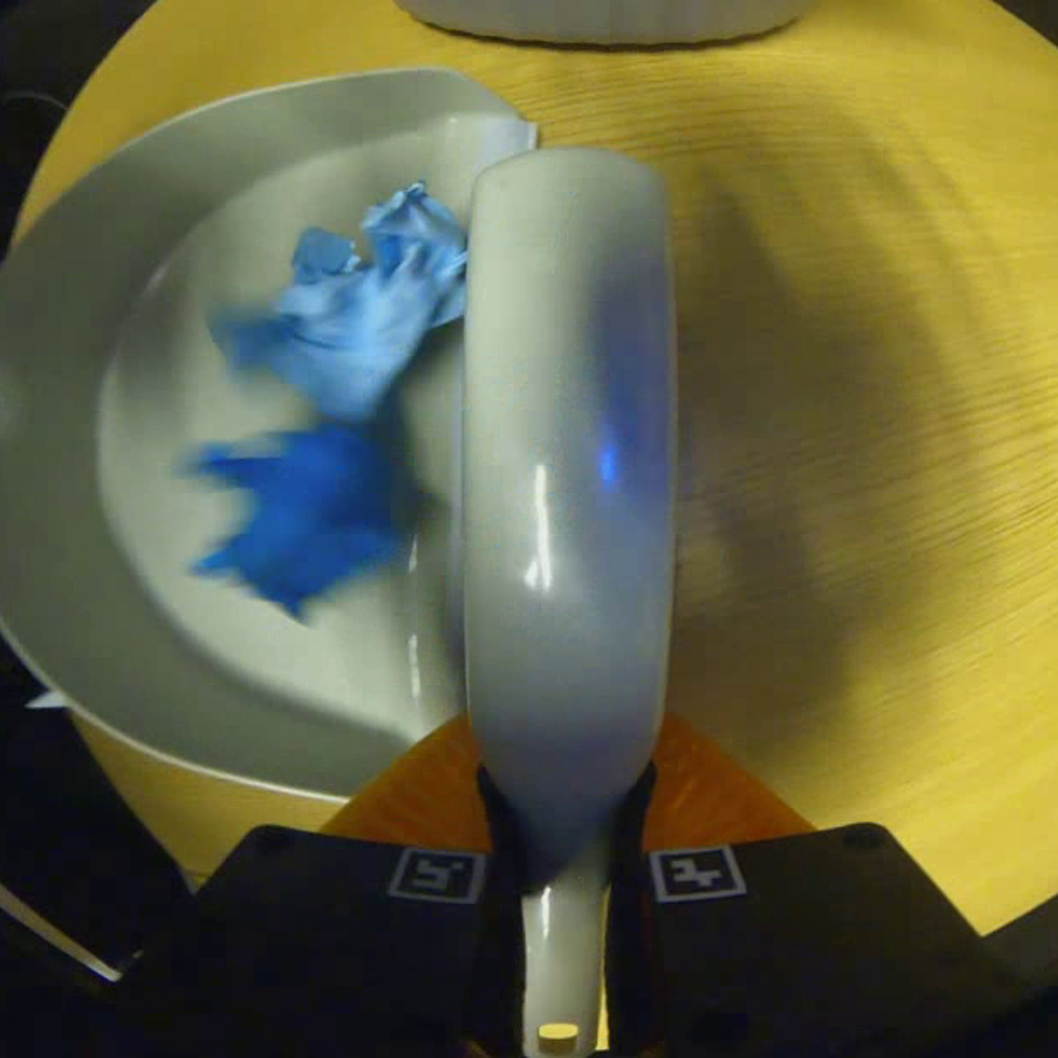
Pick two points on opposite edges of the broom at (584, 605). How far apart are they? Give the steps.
Real size ≈ 3.5 cm
Edges: (465, 604), (672, 607)
Apparent size = √((672 - 465)² + (607 - 604)²) = 207 px
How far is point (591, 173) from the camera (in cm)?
8.3
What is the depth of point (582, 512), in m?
0.083
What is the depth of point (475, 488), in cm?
8.9
